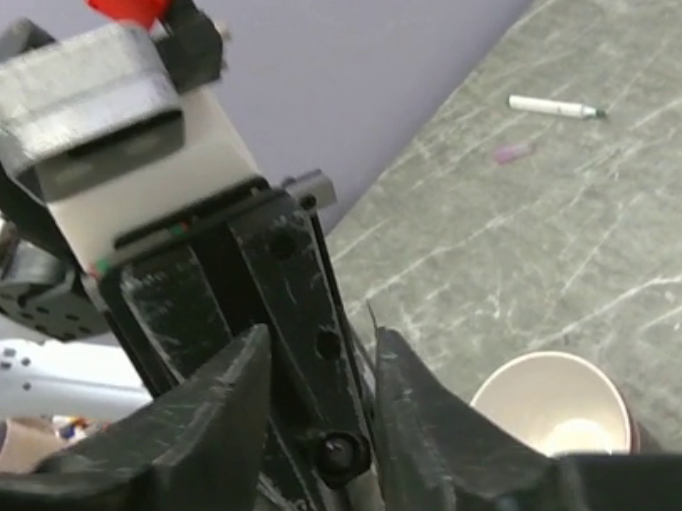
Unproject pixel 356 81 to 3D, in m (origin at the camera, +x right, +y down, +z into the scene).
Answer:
(0.016, -0.190, 0.719)

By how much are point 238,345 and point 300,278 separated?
61mm

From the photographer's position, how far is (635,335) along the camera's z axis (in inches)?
18.16

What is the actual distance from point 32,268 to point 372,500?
215mm

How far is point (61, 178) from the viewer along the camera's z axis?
6.40 inches

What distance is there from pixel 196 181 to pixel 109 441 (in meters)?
0.120

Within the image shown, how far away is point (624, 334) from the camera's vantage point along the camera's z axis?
468 millimetres

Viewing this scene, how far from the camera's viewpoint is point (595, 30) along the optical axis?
2.040 feet

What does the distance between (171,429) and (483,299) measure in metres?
0.506

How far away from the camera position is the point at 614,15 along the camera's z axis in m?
0.615

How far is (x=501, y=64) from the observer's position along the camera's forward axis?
69.6 cm

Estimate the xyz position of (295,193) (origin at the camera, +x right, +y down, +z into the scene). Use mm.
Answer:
(-14, -18, 198)

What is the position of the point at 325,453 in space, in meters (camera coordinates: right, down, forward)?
(-0.004, 0.056, 0.187)

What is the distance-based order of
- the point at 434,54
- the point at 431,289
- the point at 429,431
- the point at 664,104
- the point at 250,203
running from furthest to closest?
the point at 434,54, the point at 431,289, the point at 664,104, the point at 250,203, the point at 429,431

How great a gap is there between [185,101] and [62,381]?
0.337 meters

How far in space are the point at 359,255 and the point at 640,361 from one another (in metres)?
0.333

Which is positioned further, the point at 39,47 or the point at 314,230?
the point at 39,47

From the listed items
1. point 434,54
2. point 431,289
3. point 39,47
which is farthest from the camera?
point 434,54

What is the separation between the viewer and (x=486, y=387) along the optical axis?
0.451 metres

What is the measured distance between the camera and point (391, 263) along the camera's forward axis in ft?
2.212

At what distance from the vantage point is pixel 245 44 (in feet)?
2.160

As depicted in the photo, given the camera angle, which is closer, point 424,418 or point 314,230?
point 424,418

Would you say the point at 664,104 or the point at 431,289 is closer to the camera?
the point at 664,104
